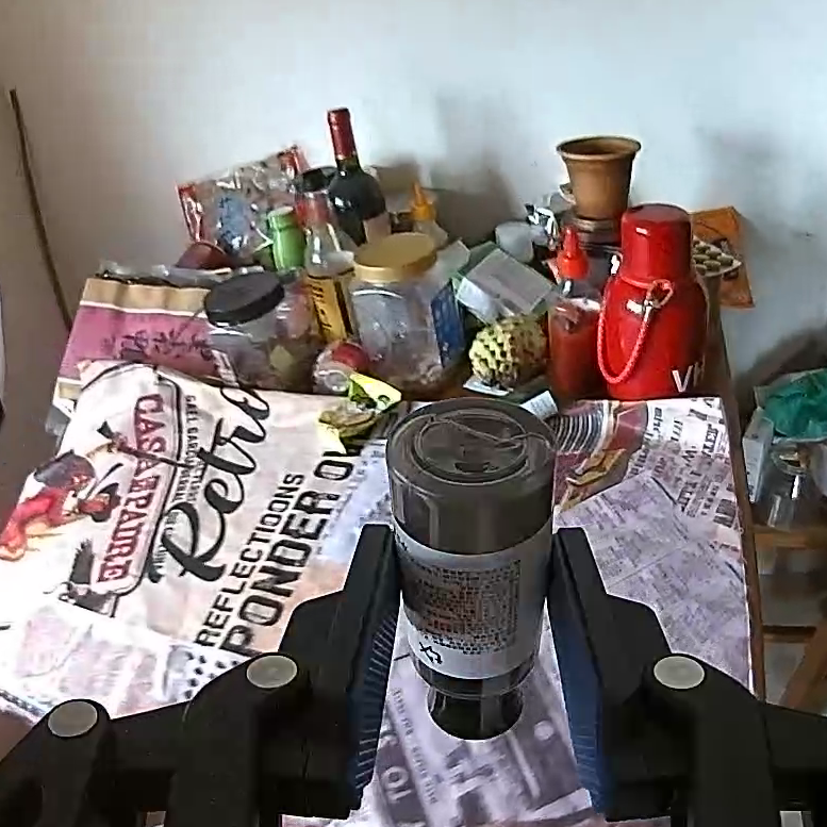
### Can you tell whether the red flask is broader than 20 centimeters?
no

### Which has more distance from the camera: the white label @ (474, 607) or the red flask?
red flask

